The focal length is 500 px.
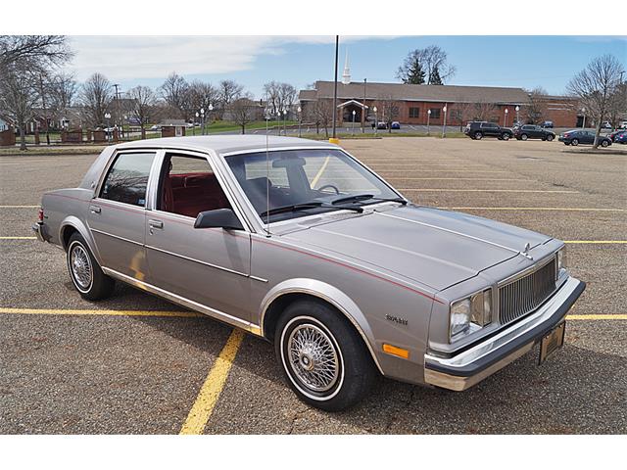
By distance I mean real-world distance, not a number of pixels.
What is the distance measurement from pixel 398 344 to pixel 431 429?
0.65 meters

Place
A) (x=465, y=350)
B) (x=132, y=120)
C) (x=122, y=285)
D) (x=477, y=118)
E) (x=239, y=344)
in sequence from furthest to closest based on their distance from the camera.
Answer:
(x=477, y=118)
(x=132, y=120)
(x=122, y=285)
(x=239, y=344)
(x=465, y=350)

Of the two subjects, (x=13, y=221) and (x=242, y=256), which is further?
(x=13, y=221)

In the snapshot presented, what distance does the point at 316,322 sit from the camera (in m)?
2.96

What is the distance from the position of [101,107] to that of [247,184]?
65.0 metres

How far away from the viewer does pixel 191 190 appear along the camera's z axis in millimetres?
4270

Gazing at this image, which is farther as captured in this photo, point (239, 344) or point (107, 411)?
point (239, 344)

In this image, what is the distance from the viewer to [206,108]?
10.5 meters

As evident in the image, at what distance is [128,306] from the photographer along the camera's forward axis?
485cm

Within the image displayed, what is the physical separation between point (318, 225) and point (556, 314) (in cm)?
164

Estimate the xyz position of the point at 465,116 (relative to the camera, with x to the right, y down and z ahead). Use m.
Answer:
(23.38, -18.27, 76.69)

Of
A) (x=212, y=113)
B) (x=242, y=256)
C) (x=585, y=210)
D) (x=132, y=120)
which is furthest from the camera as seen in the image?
(x=132, y=120)

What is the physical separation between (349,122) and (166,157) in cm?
7633

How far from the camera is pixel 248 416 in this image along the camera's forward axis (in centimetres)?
303

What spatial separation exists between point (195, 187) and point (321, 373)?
2062 mm

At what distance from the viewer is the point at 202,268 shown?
11.8 feet

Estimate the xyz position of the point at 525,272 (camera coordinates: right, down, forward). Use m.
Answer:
(1.29, 0.23, 3.03)

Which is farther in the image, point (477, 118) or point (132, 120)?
point (477, 118)

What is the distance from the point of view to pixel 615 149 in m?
36.9

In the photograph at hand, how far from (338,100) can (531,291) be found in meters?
77.6

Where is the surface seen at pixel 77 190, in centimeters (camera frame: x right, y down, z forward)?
(-235, -44, 498)

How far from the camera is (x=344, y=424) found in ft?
9.64

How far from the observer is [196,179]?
426cm
